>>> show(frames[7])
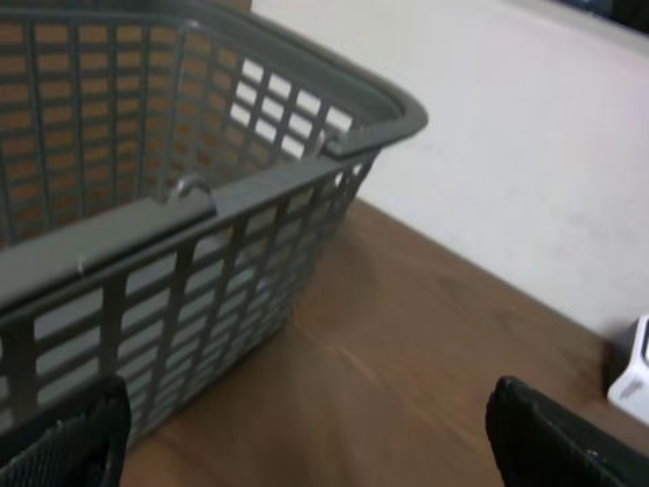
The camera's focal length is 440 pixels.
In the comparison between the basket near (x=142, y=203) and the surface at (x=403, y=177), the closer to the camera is the basket near (x=142, y=203).
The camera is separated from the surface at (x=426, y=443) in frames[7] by 0.437 m.
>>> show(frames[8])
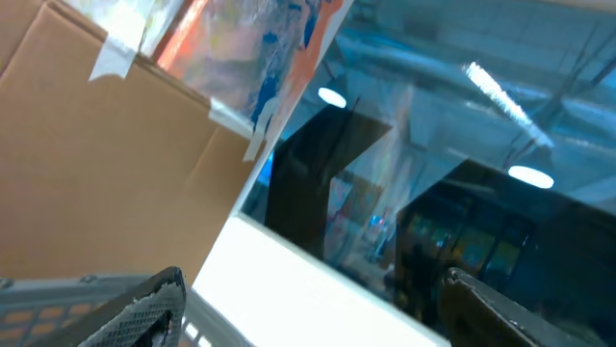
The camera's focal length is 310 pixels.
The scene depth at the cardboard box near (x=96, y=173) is 0.526 m.
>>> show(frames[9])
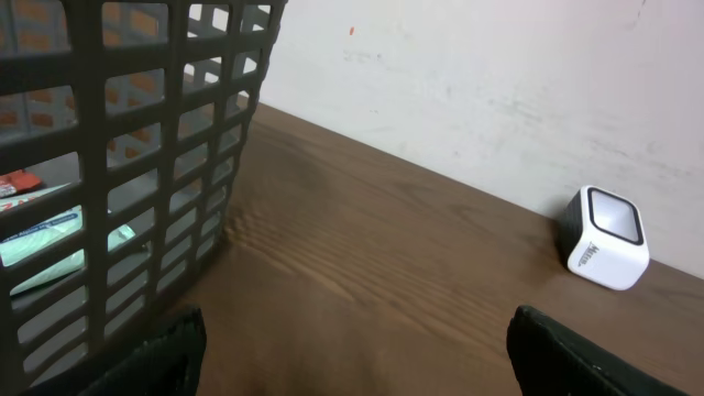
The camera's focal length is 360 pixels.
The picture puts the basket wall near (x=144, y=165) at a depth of 0.160 m.
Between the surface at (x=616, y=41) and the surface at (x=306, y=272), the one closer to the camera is the surface at (x=306, y=272).
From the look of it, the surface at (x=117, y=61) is 0.117 m from the camera.
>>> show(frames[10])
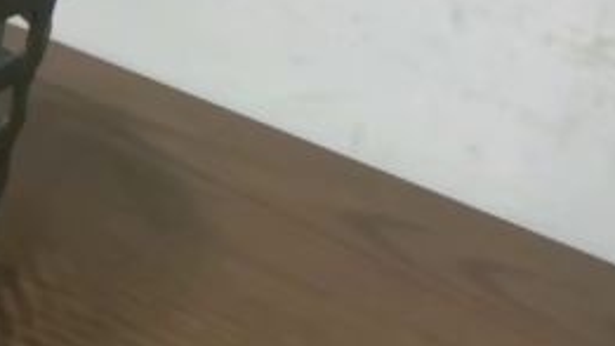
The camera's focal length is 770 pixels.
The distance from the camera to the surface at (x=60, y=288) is 0.372 m.
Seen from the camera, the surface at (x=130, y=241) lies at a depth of 0.427 m.
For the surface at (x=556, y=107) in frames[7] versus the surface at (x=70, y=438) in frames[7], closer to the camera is the surface at (x=70, y=438) in frames[7].
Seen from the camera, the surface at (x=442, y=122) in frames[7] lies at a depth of 0.685 m.
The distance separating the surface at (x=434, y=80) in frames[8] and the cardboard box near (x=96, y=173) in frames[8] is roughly 0.806 m.
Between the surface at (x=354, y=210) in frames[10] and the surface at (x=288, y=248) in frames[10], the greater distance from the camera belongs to the surface at (x=354, y=210) in frames[10].
